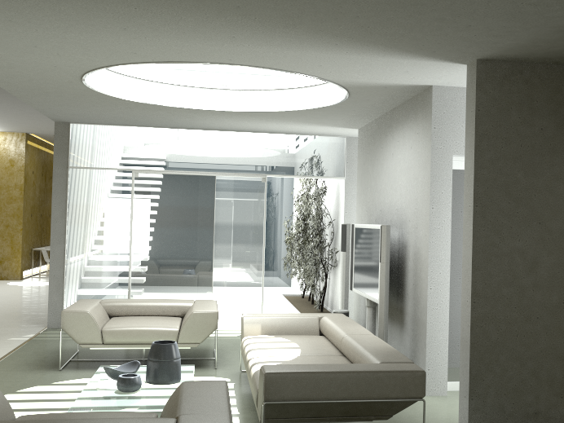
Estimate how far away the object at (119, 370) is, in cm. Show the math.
Edge pixels: (105, 371), (140, 364)
Real size: about 28.3 cm
Size in pixels = sqrt((140 - 105)^2 + (371 - 364)^2) = 36 px
Focal length: about 720 px
Depth = focal length * real size / size in pixels = 720 * 28.3 / 36 = 566.0 cm
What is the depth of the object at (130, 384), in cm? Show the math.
Edge pixels: (116, 382), (141, 382)
Real size: about 18.4 cm
Size in pixels = 141 - 116 = 25 px
Depth = focal length * real size / size in pixels = 720 * 18.4 / 25 = 529.9 cm
